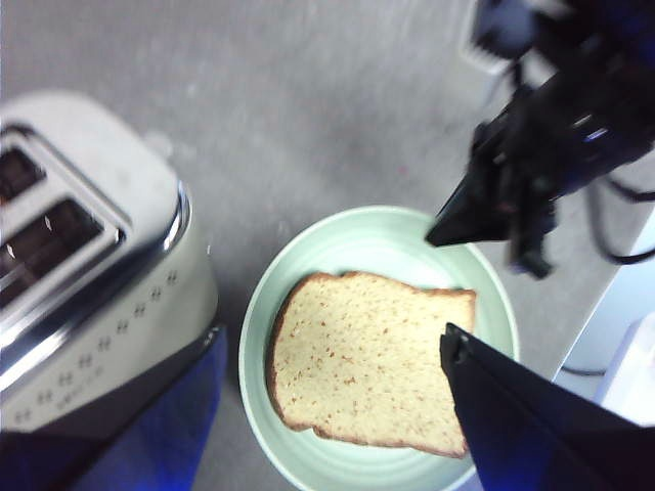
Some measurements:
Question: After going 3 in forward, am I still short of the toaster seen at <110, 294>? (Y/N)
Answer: Y

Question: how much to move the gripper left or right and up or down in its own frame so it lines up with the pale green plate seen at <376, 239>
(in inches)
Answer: 1.5 in right, 3.1 in down

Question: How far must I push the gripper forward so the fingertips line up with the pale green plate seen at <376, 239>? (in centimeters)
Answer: 30.6 cm

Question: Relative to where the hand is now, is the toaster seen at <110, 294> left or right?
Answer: Left

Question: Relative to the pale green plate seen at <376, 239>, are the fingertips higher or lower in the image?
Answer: Lower

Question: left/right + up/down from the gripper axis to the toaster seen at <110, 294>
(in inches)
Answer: 4.9 in left, 1.7 in down

